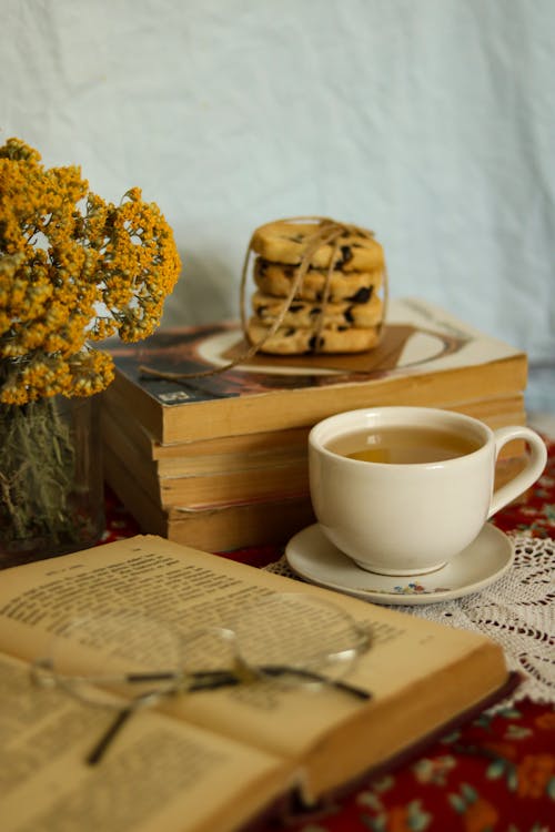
From the saucer located at (396, 587), how far is the white ceramic cup located at (411, 491) in mm?

51

The eyeglasses located at (201, 656) to the spot at pixel (351, 537), how far in mm?

126

What is the distance between the camera and the white ceramic cup in mm?

700

